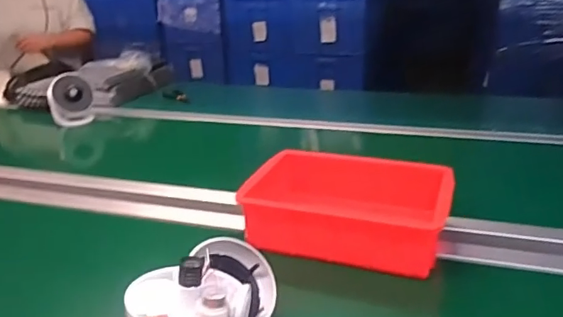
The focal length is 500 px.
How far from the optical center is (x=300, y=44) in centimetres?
265.3

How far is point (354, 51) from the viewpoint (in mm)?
2558

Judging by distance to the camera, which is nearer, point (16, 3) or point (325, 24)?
point (16, 3)

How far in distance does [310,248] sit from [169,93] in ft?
3.479

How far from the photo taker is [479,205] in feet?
5.929

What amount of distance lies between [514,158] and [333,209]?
3.549 feet

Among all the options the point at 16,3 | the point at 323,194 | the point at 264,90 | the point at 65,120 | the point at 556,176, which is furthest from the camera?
the point at 264,90

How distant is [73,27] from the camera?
1.989 metres

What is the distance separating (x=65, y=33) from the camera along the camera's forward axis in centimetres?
197.0

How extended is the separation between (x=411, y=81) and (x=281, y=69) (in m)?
0.703

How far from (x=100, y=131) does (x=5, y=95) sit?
1.392ft

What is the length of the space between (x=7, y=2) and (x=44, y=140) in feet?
1.822

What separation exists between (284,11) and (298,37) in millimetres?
155

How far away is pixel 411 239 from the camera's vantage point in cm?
65.3

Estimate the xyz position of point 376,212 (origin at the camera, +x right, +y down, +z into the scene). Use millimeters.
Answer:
(159, 91, 834)

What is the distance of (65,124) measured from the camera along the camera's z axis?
4.534 ft

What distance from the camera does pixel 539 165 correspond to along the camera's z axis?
5.306 ft

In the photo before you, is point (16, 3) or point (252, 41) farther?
point (252, 41)

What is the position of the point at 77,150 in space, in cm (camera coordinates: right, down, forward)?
(-57.5, -2.2, 140.4)

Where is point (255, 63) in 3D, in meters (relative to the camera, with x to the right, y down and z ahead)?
(-0.147, -0.532, 2.800)

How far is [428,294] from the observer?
74.7 cm

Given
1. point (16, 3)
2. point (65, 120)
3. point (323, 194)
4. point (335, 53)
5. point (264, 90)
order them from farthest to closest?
1. point (335, 53)
2. point (264, 90)
3. point (16, 3)
4. point (65, 120)
5. point (323, 194)

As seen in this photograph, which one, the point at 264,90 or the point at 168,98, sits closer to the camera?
the point at 168,98
